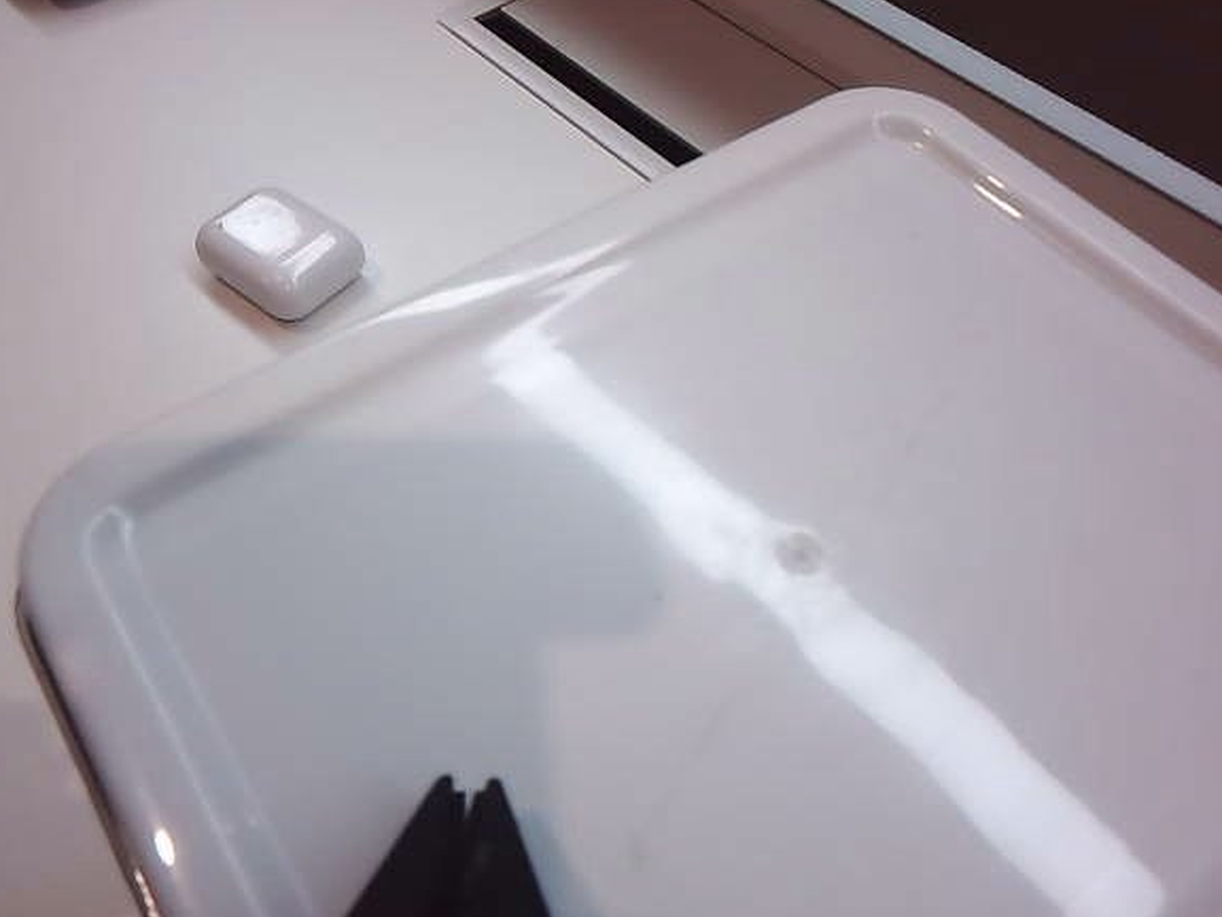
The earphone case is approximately 5.2 cm in width.
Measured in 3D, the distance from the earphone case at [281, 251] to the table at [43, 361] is 9.2 cm.
